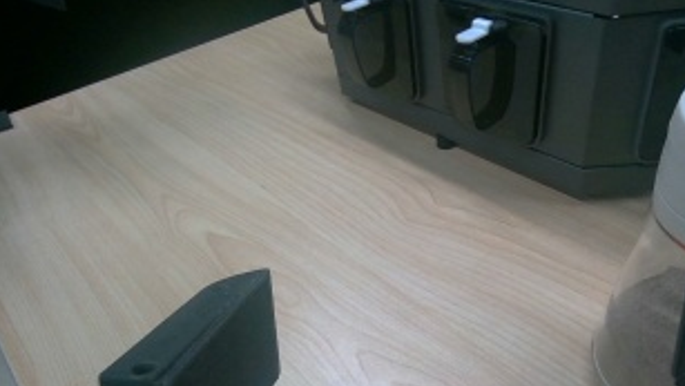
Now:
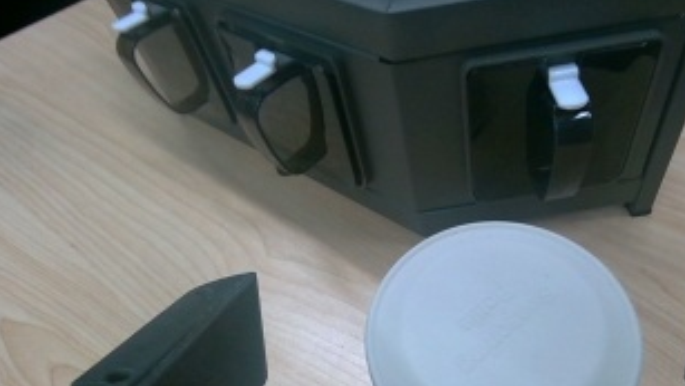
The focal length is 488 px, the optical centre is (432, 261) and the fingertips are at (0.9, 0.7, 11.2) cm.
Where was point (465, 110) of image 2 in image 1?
[650, 64]
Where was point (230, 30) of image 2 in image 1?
[450, 3]
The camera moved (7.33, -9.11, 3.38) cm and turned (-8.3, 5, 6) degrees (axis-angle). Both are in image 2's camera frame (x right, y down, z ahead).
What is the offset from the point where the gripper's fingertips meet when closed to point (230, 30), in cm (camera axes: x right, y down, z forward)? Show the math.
Same point in image 1: (450, 3)
Lens distortion: small
Without the rotation = (450, 3) rotated by (8.3, -5, -6) degrees = (373, -95)
Disparity in x = 373 − 230 = 143 px
Pixels from centre = 373 − 432 = -59 px
Depth = (focal length × move right − pixels from centre × move ahead) / disparity = (488 × 7.33 − (-59) × 3.38) / 143 = (3577.04 − (-199.42)) / 143 = 3776.46 / 143 = 26.4 cm
Right of the camera ≈ -11.0 cm
Down from the camera ≈ -12.7 cm
Offset = (right, down, depth) − fingertips = (-11.0, -12.7, 26.4) − (0.9, 0.7, 11.2) = (-11.9, -13.4, 15.2) cm
Between the fingers? no
